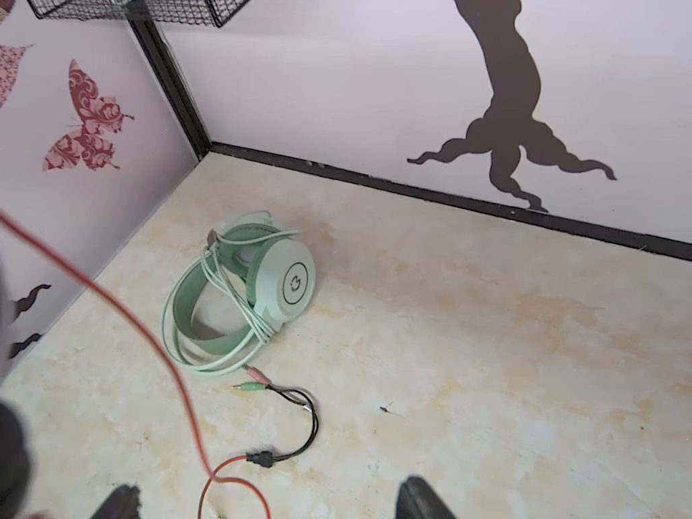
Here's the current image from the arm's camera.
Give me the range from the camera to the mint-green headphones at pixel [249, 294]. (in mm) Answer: 552 millimeters
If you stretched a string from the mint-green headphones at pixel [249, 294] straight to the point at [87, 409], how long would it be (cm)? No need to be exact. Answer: 28 centimeters
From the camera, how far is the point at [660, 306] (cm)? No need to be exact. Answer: 54 centimeters
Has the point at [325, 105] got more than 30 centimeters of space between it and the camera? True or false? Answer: True
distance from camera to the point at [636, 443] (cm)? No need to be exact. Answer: 47 centimeters
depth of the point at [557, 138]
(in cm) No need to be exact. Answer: 60 centimeters
